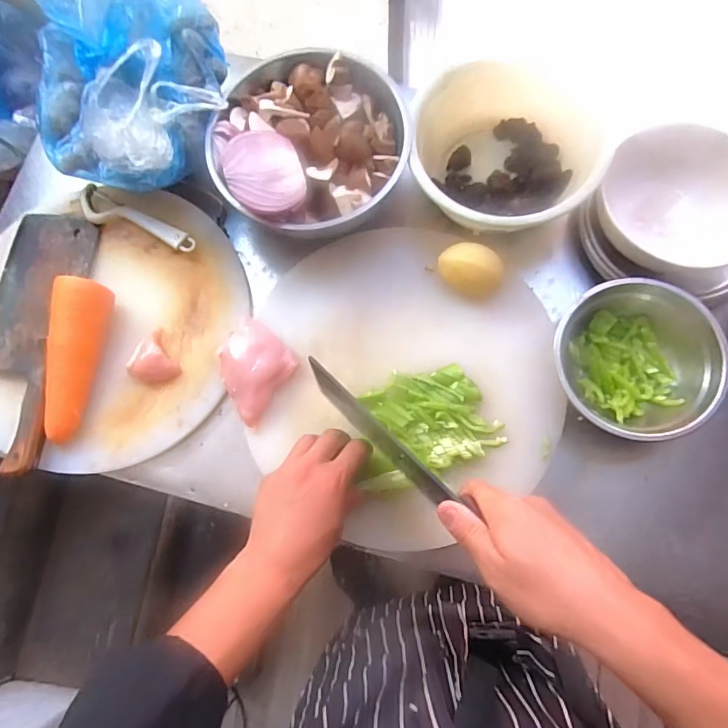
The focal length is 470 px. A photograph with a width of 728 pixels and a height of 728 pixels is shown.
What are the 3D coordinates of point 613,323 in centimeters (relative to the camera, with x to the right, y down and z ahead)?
(28.0, -4.5, 53.0)

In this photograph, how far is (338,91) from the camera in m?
0.570

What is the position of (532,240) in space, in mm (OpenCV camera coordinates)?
(211, -154, 590)

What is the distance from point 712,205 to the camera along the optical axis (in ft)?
1.733

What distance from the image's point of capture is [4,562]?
41.41 inches

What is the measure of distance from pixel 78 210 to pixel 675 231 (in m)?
0.737

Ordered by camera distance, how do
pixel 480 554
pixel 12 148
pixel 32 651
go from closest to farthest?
1. pixel 480 554
2. pixel 12 148
3. pixel 32 651

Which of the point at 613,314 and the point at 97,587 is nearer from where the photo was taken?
the point at 613,314

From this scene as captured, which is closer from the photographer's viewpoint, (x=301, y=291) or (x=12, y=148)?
(x=301, y=291)

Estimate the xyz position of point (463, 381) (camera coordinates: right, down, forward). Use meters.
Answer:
(0.112, 0.020, 0.530)

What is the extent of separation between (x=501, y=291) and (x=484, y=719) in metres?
0.428

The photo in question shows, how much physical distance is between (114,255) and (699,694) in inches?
26.90

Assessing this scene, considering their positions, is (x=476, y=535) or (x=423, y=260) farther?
(x=423, y=260)

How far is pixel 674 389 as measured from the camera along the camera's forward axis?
52.0 centimetres

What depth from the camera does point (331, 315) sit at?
57.1cm

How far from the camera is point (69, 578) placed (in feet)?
3.710

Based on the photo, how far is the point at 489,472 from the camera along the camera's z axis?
1.755 feet

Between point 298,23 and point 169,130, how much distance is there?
1.335 ft

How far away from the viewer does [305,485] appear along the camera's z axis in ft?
1.399

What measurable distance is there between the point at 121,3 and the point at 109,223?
240mm

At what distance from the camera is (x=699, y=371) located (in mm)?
497

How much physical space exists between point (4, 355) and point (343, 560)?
1.027 m

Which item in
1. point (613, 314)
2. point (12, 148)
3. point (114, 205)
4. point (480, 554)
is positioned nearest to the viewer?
point (480, 554)
